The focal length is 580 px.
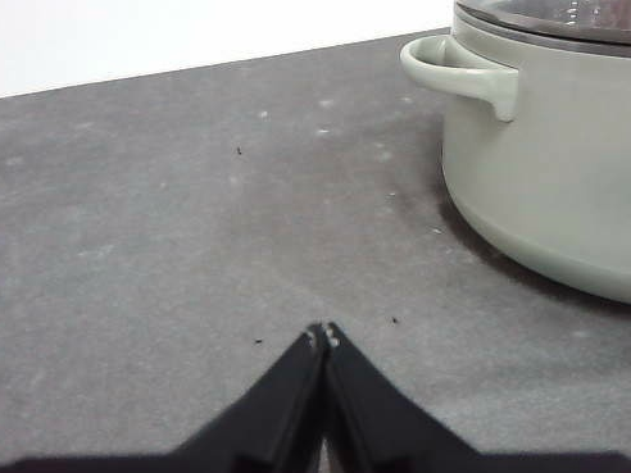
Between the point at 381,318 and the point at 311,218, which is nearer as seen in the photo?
the point at 381,318

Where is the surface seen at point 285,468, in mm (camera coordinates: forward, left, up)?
(84, 4, -33)

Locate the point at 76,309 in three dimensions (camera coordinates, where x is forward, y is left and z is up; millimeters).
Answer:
(350, 142, -43)

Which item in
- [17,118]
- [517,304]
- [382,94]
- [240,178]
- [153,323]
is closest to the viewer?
[517,304]

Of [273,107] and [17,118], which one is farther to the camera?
[17,118]

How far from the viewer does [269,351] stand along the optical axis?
0.302 metres

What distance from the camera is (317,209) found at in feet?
1.366

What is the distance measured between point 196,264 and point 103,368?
0.301ft

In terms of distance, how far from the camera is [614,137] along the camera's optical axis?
238 millimetres

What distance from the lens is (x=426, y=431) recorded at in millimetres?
85

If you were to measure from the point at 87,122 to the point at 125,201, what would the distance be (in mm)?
207

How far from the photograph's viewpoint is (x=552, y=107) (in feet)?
0.826

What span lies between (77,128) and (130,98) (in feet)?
0.295

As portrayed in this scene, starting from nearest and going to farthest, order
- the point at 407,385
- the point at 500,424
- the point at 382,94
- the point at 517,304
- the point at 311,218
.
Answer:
the point at 500,424, the point at 407,385, the point at 517,304, the point at 311,218, the point at 382,94

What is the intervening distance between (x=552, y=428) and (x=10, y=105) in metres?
0.684

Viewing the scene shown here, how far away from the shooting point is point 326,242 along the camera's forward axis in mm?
380

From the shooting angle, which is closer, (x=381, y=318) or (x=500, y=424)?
(x=500, y=424)

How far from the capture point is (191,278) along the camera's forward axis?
14.27 inches

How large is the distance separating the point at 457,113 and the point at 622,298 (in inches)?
4.88

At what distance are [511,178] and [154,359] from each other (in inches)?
8.03

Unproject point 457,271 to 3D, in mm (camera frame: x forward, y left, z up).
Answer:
(339, -83, -20)

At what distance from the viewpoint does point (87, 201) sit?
1.523 feet

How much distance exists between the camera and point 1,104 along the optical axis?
2.308 ft
